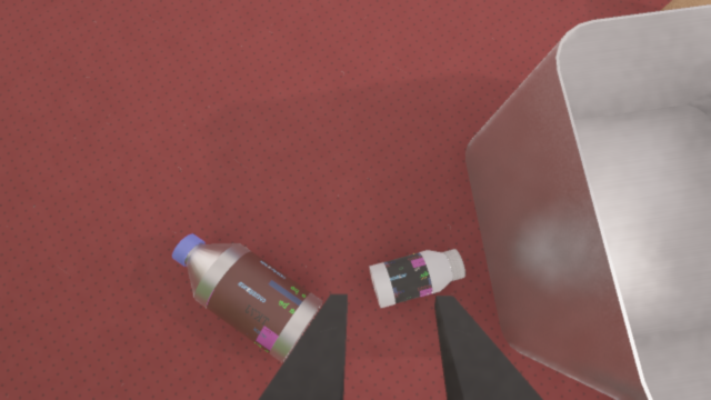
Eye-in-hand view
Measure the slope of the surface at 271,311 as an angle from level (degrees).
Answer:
About 7°
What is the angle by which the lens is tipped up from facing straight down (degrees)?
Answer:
About 11°
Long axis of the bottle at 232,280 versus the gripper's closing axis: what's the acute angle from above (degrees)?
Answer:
About 33°
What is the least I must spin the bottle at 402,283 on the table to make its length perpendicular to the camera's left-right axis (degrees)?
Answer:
About 73°
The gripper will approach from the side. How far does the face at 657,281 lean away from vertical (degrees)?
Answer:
About 90°
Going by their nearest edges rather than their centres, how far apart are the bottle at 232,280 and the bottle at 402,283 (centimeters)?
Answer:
About 5.3 centimeters
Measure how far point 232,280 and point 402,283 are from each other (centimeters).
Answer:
About 15.9 centimeters
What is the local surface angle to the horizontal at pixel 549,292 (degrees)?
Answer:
About 90°
